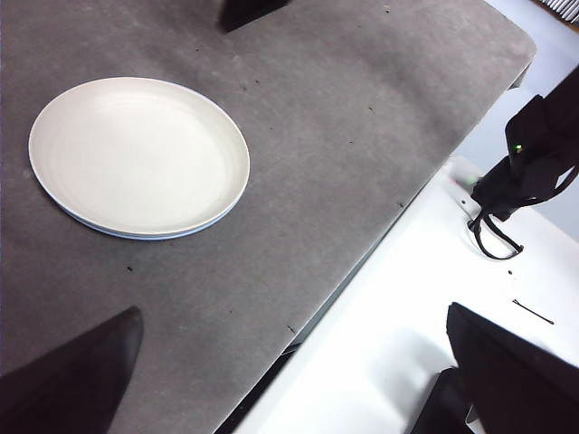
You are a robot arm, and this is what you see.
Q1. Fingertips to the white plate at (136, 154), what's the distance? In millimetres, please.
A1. 366 mm

